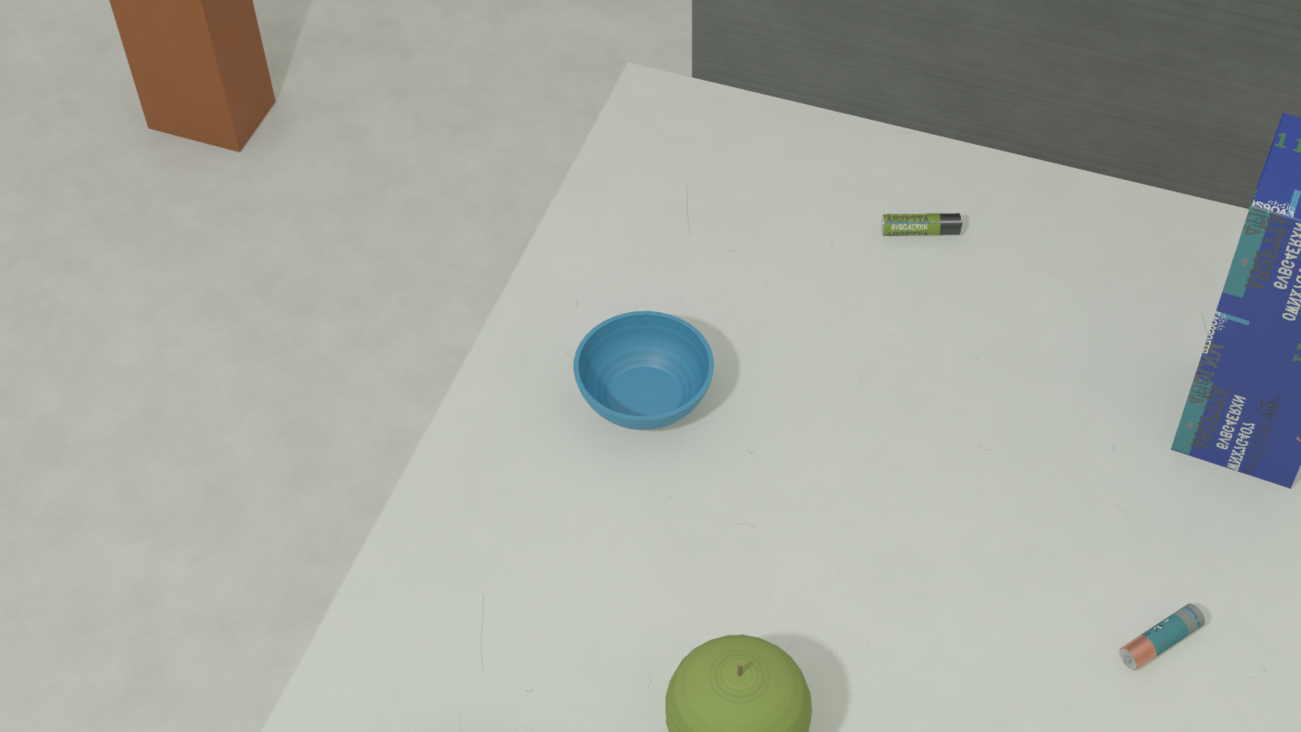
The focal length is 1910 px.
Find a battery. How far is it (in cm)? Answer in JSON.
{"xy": [921, 224], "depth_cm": 123.0}
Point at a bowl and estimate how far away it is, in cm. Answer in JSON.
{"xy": [643, 369], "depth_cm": 116.9}
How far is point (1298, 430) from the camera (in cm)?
107.1
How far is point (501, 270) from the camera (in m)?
2.274
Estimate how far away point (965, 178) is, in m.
1.272
